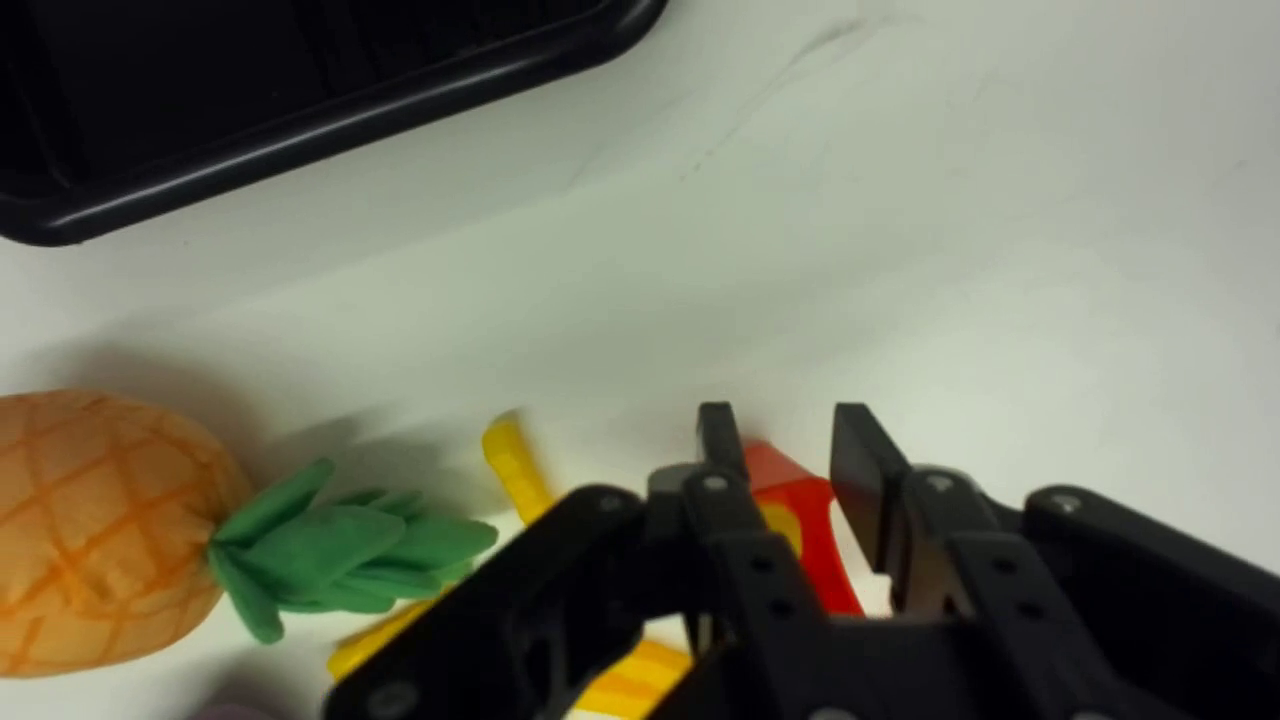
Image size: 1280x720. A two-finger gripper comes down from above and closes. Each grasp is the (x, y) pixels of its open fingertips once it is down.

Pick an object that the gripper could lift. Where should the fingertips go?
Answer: [[473, 481], [556, 439]]

